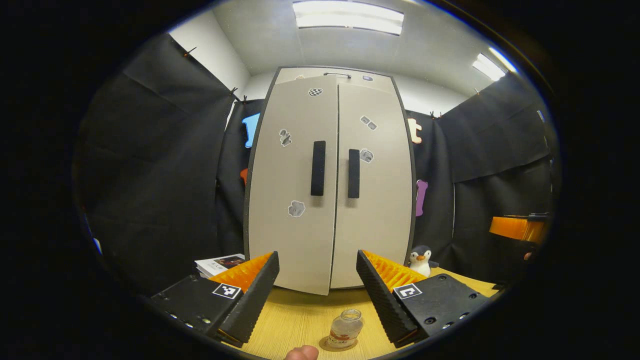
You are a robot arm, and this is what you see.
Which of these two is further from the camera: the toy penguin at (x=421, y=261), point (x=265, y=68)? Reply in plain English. That's point (x=265, y=68).
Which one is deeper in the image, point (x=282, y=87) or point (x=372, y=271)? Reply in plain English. The farther one is point (x=282, y=87).
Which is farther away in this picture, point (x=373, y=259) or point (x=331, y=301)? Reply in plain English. My answer is point (x=331, y=301).
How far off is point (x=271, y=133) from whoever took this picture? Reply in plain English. Close to 41.4 cm.
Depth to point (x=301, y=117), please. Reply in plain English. It's roughly 40.3 cm from the lens.
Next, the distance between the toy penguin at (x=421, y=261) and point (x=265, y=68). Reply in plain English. 273.3 cm or so.
